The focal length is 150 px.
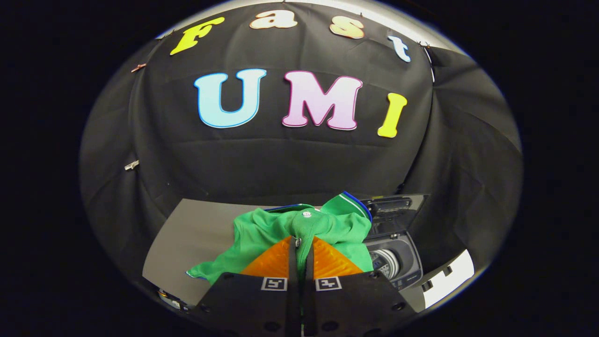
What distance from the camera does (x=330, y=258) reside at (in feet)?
0.314

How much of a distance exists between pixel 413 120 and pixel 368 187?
1.896 ft

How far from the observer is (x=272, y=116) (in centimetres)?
61.7

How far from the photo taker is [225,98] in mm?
526

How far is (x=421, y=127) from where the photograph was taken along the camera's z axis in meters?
0.719

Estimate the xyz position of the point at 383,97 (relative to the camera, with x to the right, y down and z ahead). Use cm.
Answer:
(41.8, -46.0, 61.3)

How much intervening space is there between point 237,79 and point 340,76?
45.6cm

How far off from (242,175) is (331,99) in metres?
0.604

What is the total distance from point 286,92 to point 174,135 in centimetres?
60.7

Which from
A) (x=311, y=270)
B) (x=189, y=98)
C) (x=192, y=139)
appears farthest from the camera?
(x=192, y=139)

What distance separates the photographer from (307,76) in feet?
1.744

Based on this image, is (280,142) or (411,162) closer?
(280,142)

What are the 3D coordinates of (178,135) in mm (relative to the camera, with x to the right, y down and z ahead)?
(-625, -225, 559)

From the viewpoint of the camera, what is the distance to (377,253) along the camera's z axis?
49.5cm

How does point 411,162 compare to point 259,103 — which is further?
point 411,162

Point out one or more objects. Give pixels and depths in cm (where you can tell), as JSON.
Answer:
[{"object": "green shirt", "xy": [327, 225]}, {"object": "washing machine", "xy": [398, 262], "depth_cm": 44.8}]

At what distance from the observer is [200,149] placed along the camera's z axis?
62.7 cm

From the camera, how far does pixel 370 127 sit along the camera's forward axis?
2.292ft
